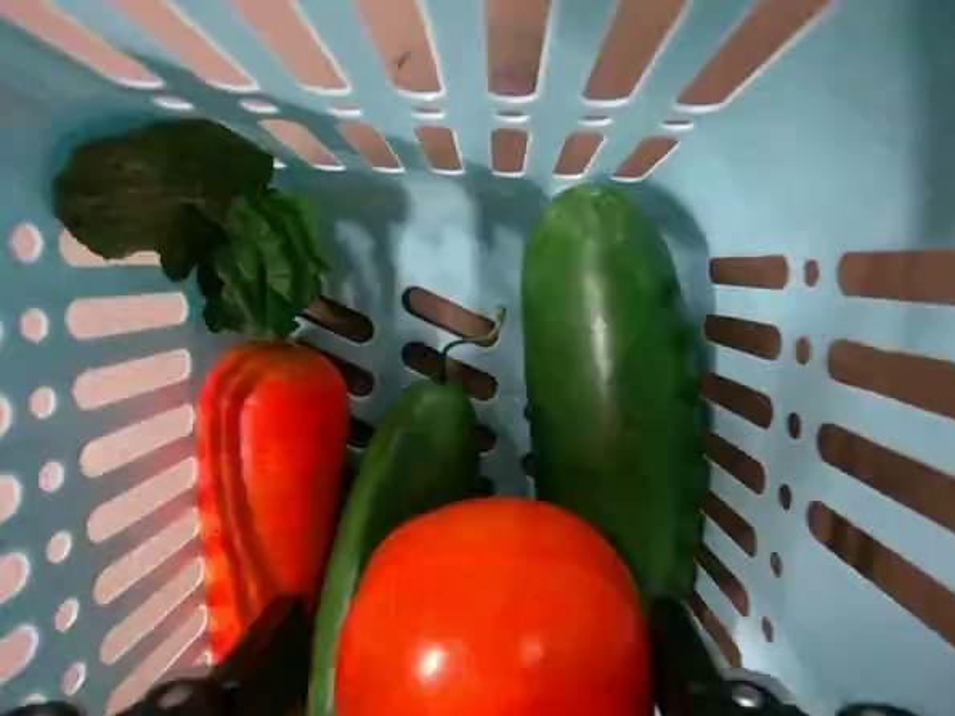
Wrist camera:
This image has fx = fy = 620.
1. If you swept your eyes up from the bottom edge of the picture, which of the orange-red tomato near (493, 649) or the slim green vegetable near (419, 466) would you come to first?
the orange-red tomato
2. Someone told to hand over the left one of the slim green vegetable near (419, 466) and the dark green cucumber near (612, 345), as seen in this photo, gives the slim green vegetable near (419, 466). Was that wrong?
no
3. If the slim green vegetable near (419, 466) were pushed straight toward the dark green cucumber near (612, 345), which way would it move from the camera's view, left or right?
right
